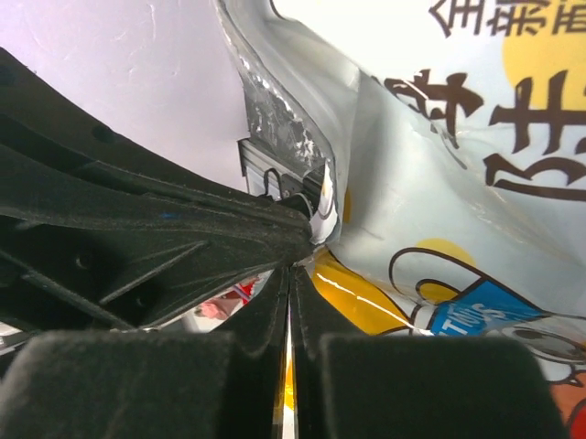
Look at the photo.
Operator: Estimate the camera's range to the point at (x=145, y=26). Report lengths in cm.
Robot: 66.5 cm
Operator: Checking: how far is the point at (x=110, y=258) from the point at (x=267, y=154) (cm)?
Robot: 65.2 cm
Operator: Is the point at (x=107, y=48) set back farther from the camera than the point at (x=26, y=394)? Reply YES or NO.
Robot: YES
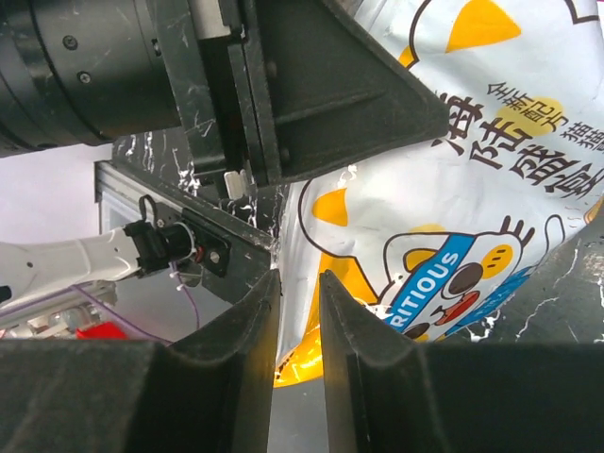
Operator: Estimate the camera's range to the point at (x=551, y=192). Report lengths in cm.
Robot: 19.5 cm
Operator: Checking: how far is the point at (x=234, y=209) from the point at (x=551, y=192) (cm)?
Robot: 45.8 cm
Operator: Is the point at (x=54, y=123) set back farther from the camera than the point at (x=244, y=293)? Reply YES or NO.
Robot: NO
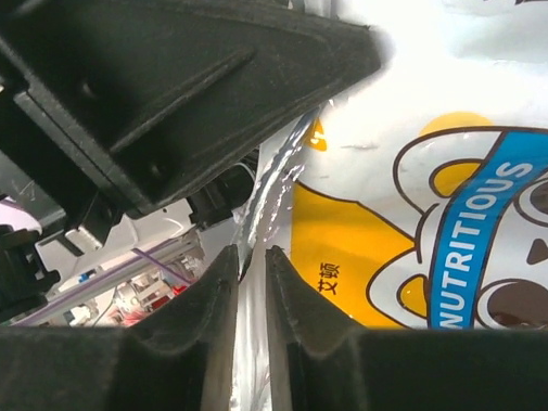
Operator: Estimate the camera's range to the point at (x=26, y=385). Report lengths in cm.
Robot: 3.0 cm
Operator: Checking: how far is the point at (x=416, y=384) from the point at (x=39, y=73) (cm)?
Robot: 10.3 cm
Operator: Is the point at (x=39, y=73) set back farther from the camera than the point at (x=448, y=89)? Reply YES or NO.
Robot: NO
